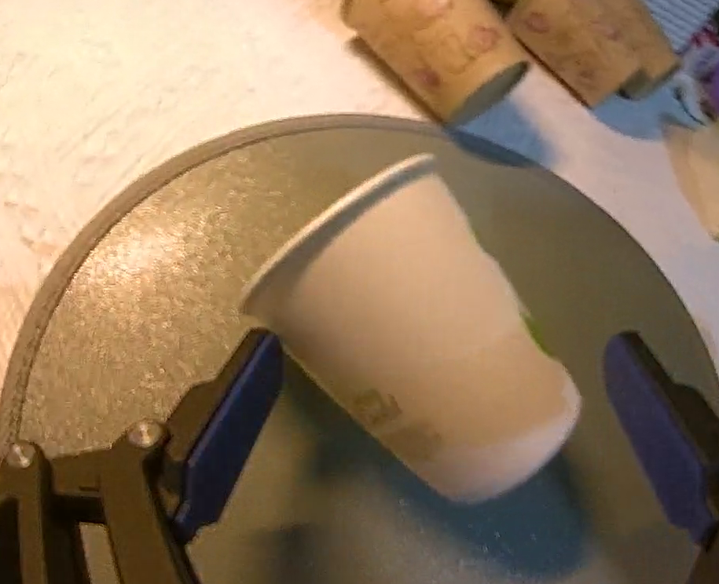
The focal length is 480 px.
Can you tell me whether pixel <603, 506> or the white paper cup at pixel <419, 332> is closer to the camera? white paper cup at pixel <419, 332>
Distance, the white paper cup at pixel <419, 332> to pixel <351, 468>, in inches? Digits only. 2.6
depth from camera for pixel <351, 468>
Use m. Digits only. 0.149
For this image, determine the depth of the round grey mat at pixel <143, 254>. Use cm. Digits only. 15.8
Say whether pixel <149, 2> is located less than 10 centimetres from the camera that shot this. No.
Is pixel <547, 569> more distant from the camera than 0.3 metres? No.
